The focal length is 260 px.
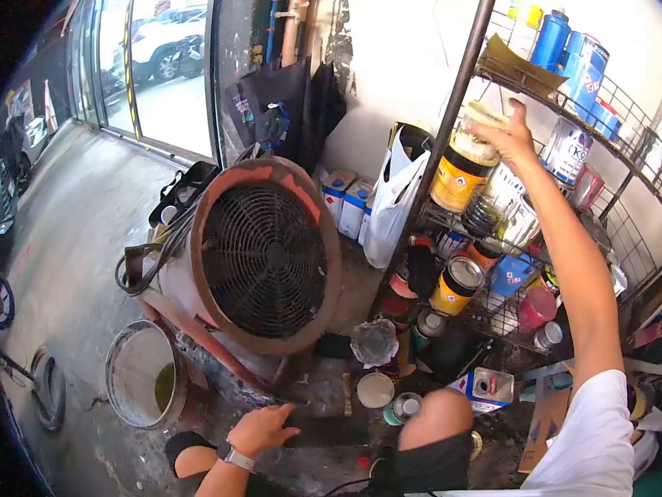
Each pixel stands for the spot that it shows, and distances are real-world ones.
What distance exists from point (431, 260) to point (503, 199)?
0.31 metres

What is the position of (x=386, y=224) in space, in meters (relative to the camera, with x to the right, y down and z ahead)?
(0.118, -0.051, 0.534)

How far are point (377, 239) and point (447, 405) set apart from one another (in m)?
0.40

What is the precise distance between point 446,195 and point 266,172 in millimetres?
426

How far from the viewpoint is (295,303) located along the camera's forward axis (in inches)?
25.24

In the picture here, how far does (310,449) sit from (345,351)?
38.5 centimetres

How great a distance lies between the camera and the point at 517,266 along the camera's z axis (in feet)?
1.86

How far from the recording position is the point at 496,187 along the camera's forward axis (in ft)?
1.34

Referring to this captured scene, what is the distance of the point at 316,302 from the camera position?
0.70 m

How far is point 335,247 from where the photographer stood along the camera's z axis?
2.564 feet

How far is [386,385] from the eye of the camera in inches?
28.61

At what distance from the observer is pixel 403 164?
1.652 feet

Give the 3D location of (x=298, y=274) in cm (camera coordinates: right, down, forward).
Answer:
(-8.6, 6.7, 66.6)

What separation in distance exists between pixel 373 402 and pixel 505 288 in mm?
561

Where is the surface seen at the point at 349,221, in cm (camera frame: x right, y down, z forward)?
(8.3, -12.3, 113.7)

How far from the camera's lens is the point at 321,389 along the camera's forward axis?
77.7 cm

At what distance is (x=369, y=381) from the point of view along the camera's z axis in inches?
28.72
